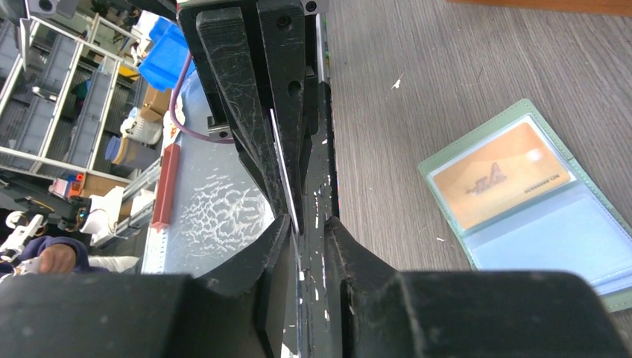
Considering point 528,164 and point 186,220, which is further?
point 186,220

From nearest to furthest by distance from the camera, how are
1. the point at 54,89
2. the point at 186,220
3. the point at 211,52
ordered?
the point at 211,52
the point at 186,220
the point at 54,89

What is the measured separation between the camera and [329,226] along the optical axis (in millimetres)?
126

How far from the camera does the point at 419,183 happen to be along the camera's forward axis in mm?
326

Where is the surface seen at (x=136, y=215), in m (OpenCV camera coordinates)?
(-0.462, 0.086, 0.844)

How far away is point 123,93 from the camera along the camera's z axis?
3905 millimetres

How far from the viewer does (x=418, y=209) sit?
1.048ft

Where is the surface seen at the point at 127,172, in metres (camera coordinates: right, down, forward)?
(-2.122, -0.120, 3.689)

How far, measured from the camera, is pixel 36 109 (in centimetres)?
337.0

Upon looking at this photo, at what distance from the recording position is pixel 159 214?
2.342 ft

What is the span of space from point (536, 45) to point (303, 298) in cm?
35.2

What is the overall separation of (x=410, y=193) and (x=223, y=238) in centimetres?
33.9

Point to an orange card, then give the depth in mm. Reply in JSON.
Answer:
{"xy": [498, 175], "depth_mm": 260}

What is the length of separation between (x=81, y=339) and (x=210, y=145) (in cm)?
68.7

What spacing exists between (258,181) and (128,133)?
12.259 ft

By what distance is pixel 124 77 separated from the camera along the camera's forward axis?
13.034 feet

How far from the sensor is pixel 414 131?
1.137 feet

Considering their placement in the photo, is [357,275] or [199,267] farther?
[199,267]

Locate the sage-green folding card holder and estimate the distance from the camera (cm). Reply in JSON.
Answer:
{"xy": [555, 242], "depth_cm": 23.2}
